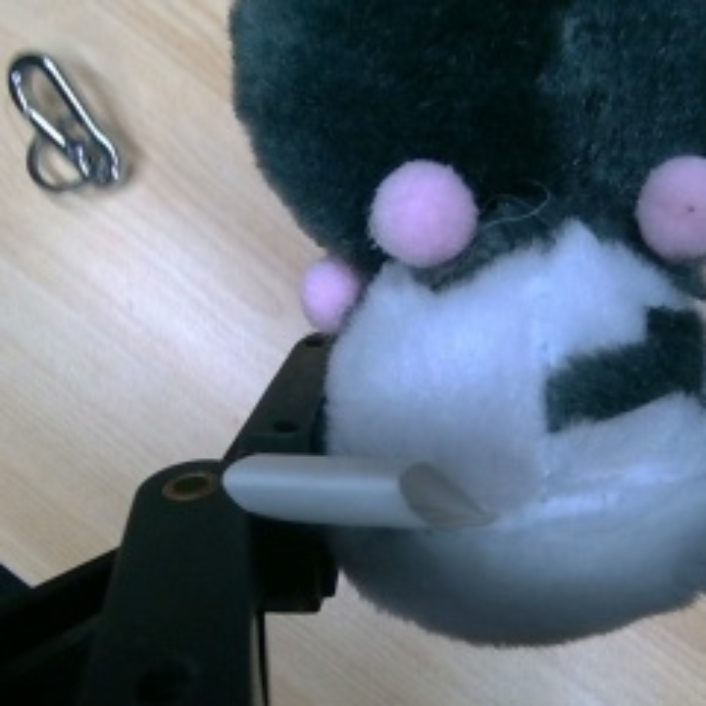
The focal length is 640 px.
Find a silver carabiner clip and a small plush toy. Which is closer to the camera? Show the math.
Silver carabiner clip: pixel (72, 130), depth ≈ 21.9 cm
Small plush toy: pixel (522, 151), depth ≈ 5.7 cm
Comparison: 5.7 < 21.9
Answer: small plush toy
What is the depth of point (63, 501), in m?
0.226
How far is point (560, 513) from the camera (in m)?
0.060
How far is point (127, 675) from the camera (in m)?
0.046
